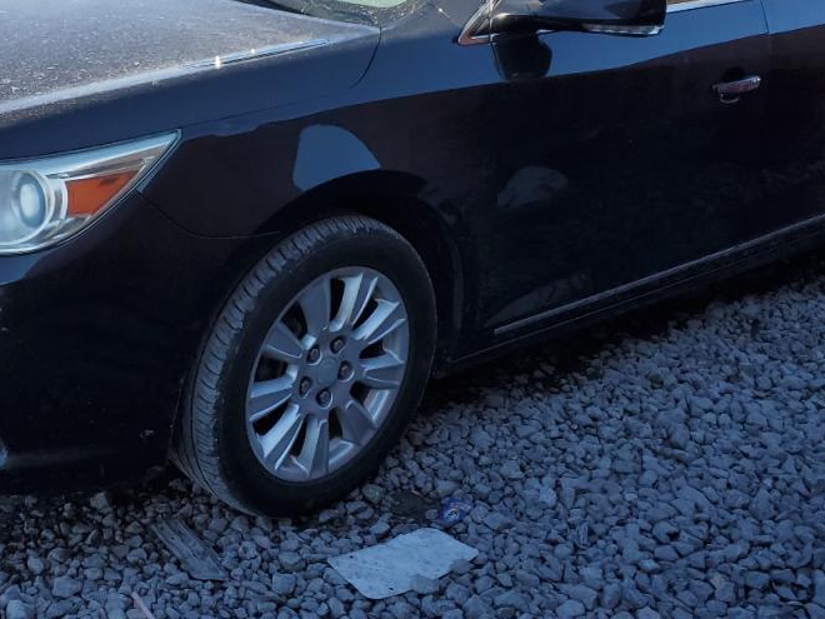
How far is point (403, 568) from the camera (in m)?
3.020
